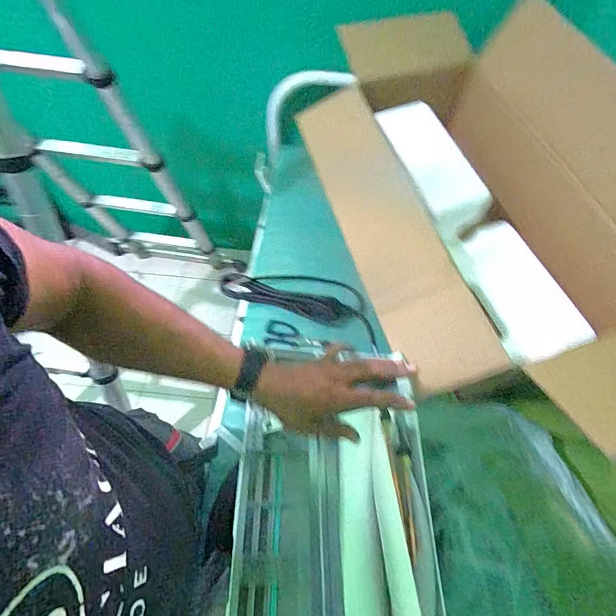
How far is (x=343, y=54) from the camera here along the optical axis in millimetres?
1185

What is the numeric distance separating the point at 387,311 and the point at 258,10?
0.825 m

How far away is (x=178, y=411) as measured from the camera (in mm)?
1475

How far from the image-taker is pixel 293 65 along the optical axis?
1181mm

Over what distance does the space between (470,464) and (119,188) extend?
1.395m

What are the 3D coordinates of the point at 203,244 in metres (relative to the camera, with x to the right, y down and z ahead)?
(-0.497, -0.304, 1.777)

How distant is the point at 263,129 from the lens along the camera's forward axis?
1362mm

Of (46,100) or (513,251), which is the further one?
(46,100)

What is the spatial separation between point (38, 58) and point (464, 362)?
3.758 feet

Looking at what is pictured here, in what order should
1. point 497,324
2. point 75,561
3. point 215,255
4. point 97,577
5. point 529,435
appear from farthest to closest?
point 215,255 → point 497,324 → point 529,435 → point 97,577 → point 75,561

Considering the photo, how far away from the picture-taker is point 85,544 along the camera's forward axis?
23.0 cm

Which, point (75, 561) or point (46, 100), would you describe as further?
point (46, 100)

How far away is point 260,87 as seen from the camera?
1.199 m

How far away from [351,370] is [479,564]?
0.448 m

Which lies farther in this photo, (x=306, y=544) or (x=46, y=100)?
(x=46, y=100)

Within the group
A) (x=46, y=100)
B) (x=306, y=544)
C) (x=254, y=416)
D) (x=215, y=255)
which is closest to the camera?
(x=306, y=544)

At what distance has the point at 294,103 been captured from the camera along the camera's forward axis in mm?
1225

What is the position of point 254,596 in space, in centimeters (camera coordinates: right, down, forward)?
(-6.5, 35.2, 45.8)

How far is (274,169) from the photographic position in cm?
130.7

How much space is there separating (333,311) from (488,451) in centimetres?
44.5

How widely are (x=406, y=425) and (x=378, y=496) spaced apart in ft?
0.366

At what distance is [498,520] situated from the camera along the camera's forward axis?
650mm

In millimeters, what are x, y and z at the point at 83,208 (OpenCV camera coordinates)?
(-899, -398, 1501)
